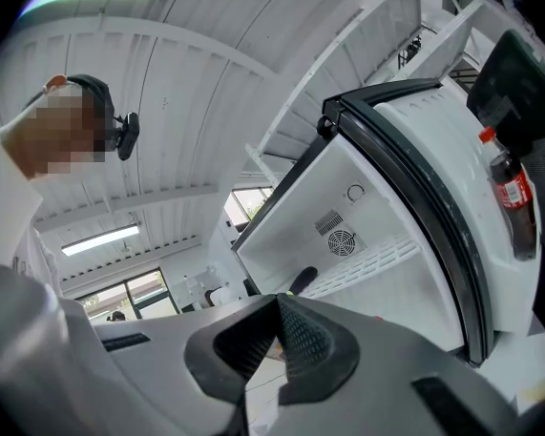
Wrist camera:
I'd like the distance from the camera to point (191, 205). In centimeters, please. Leave out the unit.
240.4
Measure the straight-line distance from point (191, 205) to point (210, 102). In centimeters, please. Leave out the unit.
172.7
Need the farther of point (330, 202) and point (250, 307) from the camera.
point (330, 202)
Depth estimate for point (391, 189), please. In centimeters, please. Leave out the unit.
14.4
Is it the case that point (210, 102) is closer to the camera than point (279, 92)? (Y/N)
Y.
Is point (308, 135) more distant from the camera than 200 cm? (Y/N)
N.
